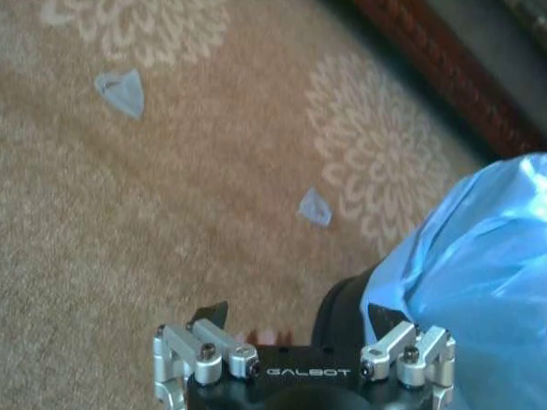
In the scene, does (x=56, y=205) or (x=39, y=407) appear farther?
(x=56, y=205)

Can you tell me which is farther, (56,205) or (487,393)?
(56,205)

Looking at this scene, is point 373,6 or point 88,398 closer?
point 88,398

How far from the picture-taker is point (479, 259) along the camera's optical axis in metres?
0.217

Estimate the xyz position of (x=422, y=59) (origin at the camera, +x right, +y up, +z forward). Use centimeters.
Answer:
(33.2, 24.3, 66.3)

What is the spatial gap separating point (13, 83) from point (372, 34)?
755 millimetres

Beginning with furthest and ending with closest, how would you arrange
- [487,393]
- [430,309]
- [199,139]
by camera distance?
1. [199,139]
2. [430,309]
3. [487,393]

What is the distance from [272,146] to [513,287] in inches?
13.82

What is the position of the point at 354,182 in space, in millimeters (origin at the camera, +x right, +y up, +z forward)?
(149, 31, 550)

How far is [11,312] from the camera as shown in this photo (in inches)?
10.06

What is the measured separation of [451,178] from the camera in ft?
2.384

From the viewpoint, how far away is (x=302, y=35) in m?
0.646

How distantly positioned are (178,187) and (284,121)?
0.713 feet

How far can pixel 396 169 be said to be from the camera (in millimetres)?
630

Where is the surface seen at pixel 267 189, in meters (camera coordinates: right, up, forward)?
(-0.008, 0.017, 0.449)

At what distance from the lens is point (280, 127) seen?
51.2 cm

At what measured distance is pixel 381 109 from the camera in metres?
0.686

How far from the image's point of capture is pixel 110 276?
30.2cm

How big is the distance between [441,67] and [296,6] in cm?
33.6

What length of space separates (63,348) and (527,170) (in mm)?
393

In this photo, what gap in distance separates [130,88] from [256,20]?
290 millimetres

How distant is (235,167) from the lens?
1.431 feet

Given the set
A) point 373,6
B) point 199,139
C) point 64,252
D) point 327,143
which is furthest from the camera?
point 373,6
